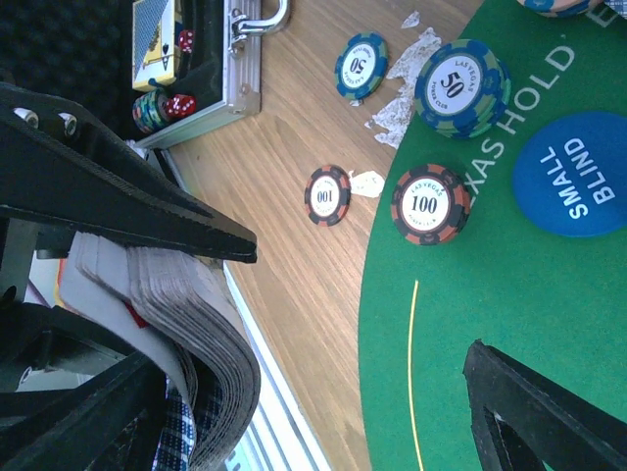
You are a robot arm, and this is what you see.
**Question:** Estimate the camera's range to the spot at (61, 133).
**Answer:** 10.3 cm

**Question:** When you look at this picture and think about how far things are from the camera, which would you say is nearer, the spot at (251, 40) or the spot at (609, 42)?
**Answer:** The spot at (609, 42)

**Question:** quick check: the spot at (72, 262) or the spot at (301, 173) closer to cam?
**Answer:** The spot at (72, 262)

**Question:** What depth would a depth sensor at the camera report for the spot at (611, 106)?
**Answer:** 14.3 cm

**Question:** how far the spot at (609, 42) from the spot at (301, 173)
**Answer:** 18.1 cm

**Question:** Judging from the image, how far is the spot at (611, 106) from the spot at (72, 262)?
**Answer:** 18.2 cm

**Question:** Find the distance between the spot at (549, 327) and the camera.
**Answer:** 15.9 cm

